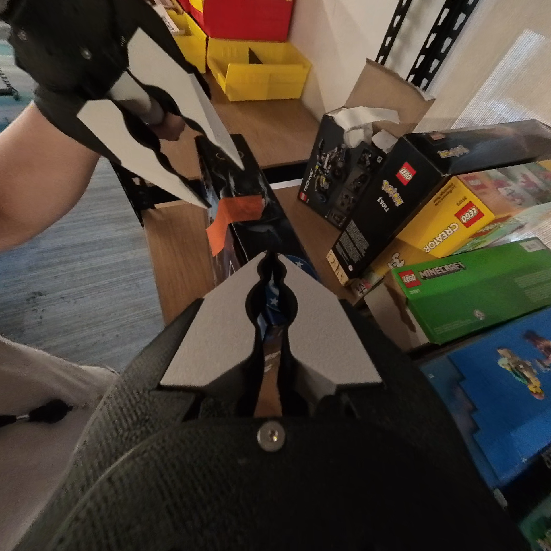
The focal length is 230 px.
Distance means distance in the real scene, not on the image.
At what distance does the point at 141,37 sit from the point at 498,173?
14.04 inches

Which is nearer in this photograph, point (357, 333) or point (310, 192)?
point (357, 333)

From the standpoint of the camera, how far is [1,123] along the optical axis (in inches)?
88.13

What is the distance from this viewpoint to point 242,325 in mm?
84

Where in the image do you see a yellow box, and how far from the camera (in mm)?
(444, 217), 267 mm

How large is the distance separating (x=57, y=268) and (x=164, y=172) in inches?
79.94

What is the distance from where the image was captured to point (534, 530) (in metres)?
0.181

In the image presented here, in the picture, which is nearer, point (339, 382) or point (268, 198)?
point (339, 382)

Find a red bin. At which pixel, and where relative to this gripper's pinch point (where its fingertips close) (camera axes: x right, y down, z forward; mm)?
(247, 17), offset (-86, -796, 573)

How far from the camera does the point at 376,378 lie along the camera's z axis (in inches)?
2.60

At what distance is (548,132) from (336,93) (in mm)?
550

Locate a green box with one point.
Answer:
(477, 292)

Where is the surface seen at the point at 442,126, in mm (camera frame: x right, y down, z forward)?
(345, -308, 478)

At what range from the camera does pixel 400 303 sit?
0.257m

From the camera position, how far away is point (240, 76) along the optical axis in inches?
27.98

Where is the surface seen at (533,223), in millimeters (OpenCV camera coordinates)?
(336, -67, 301)

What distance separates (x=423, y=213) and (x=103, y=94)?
0.332 metres

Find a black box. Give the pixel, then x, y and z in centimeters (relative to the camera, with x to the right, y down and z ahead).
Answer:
[387, 190], at (15.0, -11.3, 30.8)

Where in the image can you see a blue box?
[492,402]

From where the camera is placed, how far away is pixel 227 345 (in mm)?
76

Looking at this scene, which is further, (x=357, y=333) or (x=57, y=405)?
(x=57, y=405)

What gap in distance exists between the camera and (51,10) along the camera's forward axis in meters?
0.140
